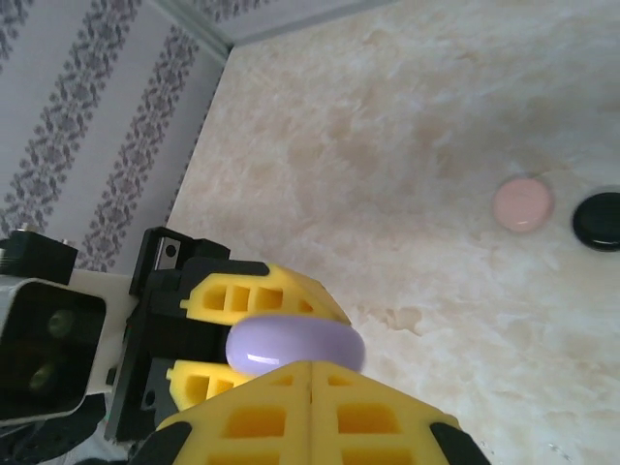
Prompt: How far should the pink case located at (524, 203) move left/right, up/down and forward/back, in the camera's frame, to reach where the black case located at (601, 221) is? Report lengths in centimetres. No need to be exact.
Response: Right by 4 centimeters, down by 2 centimeters, back by 4 centimeters.

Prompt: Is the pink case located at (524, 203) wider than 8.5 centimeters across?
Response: No.

